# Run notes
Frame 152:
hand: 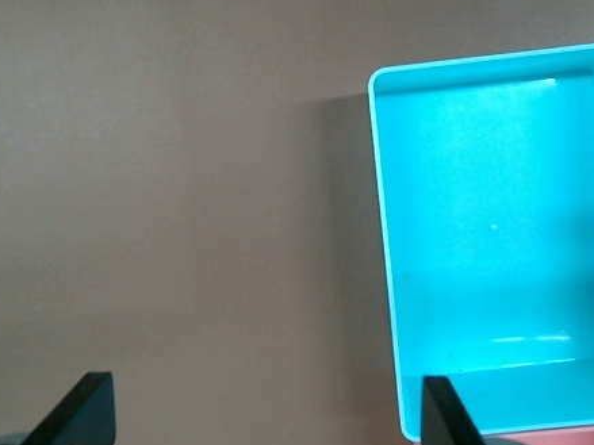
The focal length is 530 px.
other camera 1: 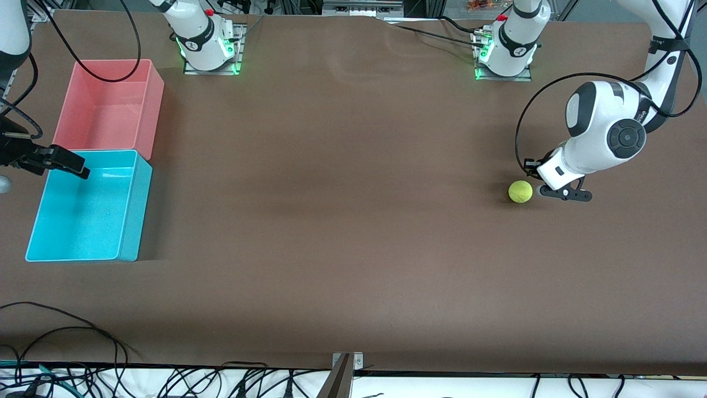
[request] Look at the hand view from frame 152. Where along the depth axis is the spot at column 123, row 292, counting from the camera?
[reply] It's about 55.3 cm away.
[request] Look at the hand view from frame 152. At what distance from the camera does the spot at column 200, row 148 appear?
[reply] About 52.7 cm from the camera.
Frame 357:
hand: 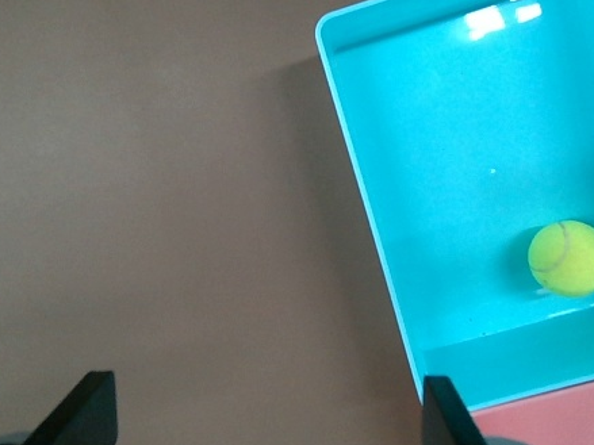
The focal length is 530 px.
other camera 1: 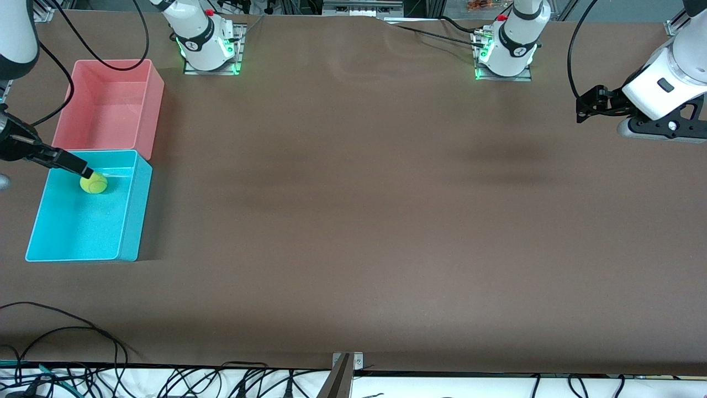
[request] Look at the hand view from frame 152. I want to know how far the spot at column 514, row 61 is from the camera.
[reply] 42.3 cm.
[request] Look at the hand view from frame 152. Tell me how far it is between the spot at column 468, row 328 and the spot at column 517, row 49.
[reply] 28.5 cm or so.
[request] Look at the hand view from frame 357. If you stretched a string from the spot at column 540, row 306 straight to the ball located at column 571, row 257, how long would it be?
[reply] I'd say 8.5 cm.
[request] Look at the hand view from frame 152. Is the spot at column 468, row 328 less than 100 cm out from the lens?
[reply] yes
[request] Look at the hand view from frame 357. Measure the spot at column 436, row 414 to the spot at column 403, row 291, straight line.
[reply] Just about 37.2 cm.
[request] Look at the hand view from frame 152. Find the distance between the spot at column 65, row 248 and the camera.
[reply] Around 54.8 cm.
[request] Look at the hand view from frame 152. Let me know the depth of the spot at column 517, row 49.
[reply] Estimated at 50.0 cm.
